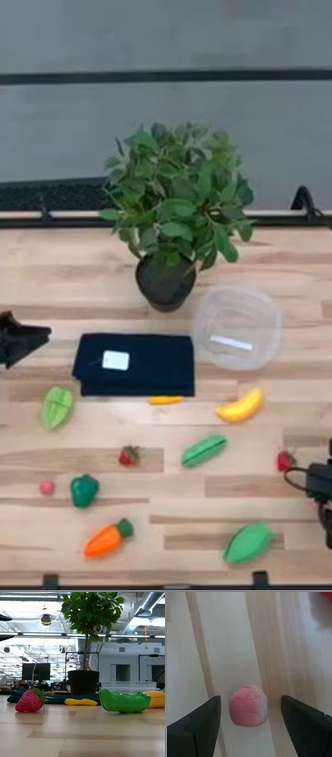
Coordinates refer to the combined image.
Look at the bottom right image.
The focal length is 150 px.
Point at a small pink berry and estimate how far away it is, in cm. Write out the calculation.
Pixel: (248, 705)
Opposite edges: (248, 685), (248, 726)
Apparent size = 726 − 685 = 41 px
Physical size ≈ 2.8 cm
Distance = focal length × physical size / apparent size = 150 × 2.8 / 41 = 10.2 cm
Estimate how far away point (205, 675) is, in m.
0.116
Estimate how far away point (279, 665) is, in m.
0.106
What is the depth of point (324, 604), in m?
0.096
